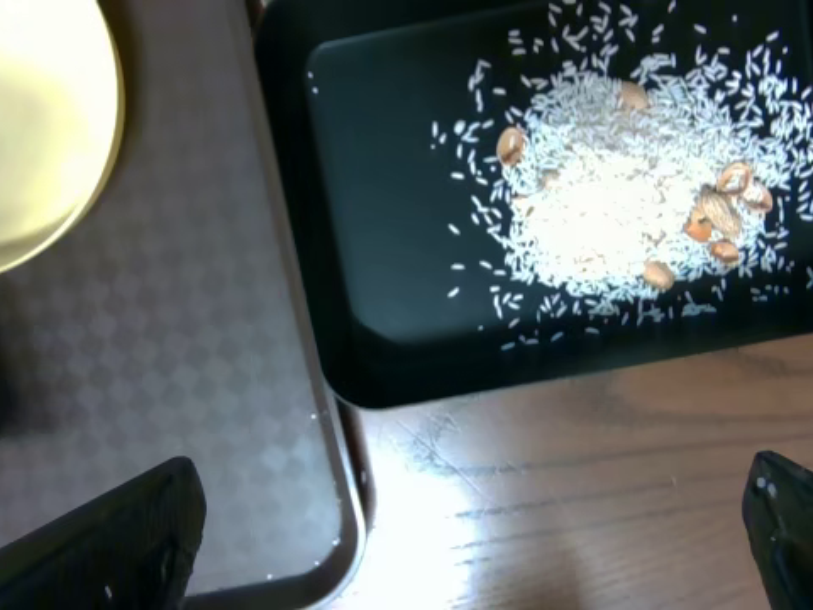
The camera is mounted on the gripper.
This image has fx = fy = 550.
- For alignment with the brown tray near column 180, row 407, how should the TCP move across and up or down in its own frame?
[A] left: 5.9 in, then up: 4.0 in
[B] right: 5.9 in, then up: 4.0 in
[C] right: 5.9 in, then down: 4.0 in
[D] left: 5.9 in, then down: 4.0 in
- D
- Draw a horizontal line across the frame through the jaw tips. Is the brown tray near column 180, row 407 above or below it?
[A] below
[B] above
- B
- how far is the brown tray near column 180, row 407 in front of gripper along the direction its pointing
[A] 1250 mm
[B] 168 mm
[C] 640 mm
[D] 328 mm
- B
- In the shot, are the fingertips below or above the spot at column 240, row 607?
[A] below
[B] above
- B
